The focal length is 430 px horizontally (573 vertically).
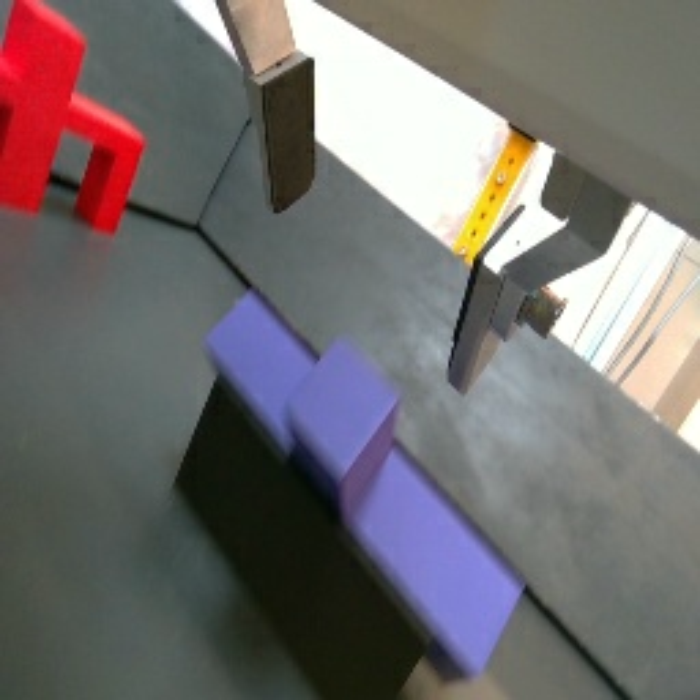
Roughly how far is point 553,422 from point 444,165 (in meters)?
0.301

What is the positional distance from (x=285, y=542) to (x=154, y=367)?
138 millimetres

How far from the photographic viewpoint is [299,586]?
0.569 feet

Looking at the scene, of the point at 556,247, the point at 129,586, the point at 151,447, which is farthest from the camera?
the point at 151,447

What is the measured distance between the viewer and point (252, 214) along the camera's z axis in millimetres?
523

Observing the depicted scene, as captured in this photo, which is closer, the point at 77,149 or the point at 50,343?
the point at 50,343

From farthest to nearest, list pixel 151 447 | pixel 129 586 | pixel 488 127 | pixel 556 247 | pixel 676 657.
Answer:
1. pixel 488 127
2. pixel 676 657
3. pixel 151 447
4. pixel 129 586
5. pixel 556 247

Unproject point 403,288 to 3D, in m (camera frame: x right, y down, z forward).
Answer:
(0.069, -0.054, 0.479)

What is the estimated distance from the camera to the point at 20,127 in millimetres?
280

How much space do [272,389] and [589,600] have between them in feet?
1.007

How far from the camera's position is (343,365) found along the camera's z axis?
0.518 ft

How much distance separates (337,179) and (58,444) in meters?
0.434

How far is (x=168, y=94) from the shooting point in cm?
47.8

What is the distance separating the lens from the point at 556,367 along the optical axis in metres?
0.439

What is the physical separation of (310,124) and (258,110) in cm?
2.1

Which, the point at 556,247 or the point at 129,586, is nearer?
the point at 556,247

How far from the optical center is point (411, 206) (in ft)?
1.962

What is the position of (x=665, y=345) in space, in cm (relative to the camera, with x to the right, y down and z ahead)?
(144.8, -2.5, 189.4)

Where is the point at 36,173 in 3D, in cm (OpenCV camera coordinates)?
(-21.6, -9.5, 30.0)

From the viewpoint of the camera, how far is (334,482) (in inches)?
5.89

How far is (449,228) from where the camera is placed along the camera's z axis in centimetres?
58.0

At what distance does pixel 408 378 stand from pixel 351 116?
0.343 meters

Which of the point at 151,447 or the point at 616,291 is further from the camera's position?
the point at 616,291
